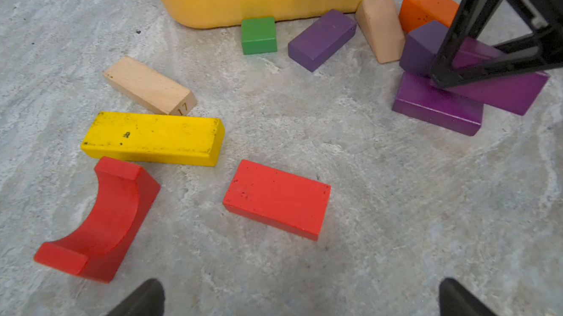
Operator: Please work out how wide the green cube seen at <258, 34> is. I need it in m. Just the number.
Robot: 0.029
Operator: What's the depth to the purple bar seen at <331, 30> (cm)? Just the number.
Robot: 24.8
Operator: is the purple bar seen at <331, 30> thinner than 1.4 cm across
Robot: no
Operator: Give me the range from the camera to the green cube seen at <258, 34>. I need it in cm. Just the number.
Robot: 24.9
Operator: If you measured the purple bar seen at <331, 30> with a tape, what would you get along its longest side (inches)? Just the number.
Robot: 2.4
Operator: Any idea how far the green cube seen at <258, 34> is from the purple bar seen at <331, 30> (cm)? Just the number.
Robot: 6.4
